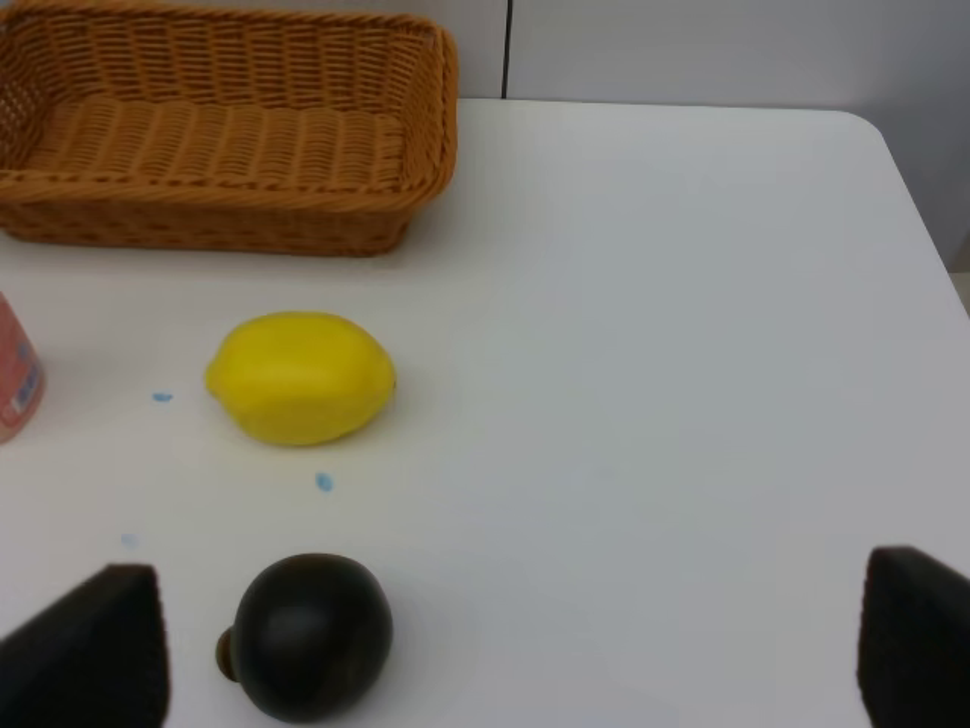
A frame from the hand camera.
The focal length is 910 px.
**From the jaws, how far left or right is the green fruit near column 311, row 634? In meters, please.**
left: 0.068 meters

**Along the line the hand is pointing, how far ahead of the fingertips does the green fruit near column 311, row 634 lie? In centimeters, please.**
approx. 17.4 centimeters

